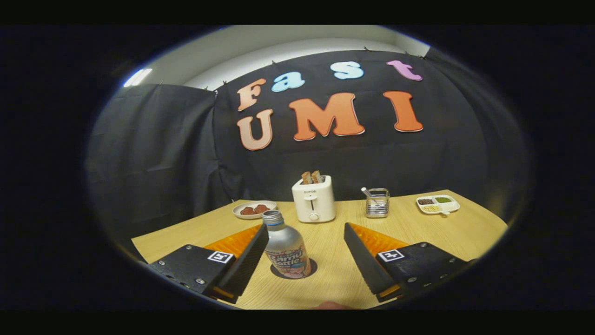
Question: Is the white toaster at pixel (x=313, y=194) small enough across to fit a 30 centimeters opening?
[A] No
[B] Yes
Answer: B

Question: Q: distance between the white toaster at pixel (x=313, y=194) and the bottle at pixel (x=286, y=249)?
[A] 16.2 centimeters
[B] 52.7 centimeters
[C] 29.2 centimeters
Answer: C

